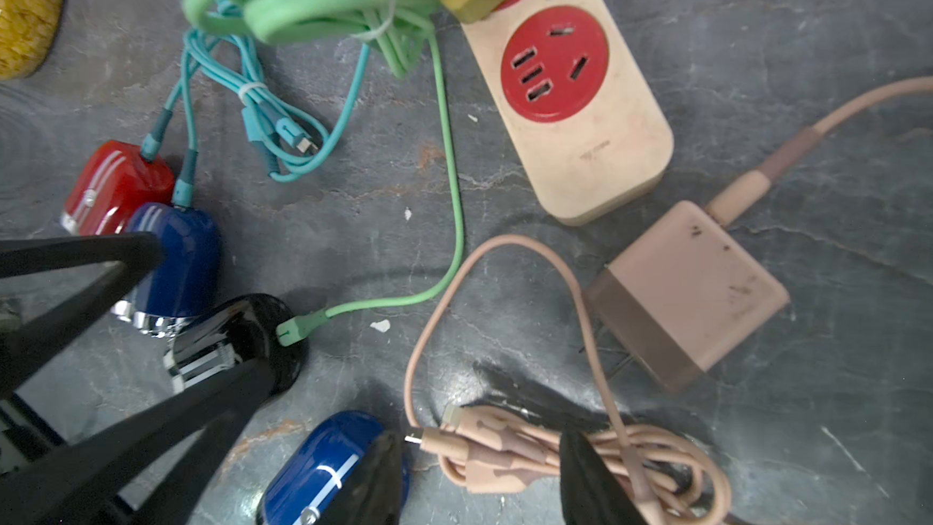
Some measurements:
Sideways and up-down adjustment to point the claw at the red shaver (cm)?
21.6 centimetres left / 2.4 centimetres up
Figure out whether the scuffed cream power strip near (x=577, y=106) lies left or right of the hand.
right
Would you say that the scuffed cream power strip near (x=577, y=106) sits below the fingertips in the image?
no
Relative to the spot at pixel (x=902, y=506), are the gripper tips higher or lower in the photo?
higher
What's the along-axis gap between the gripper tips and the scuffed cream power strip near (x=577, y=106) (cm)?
6.5 centimetres
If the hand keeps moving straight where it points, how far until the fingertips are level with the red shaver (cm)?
14.4 centimetres
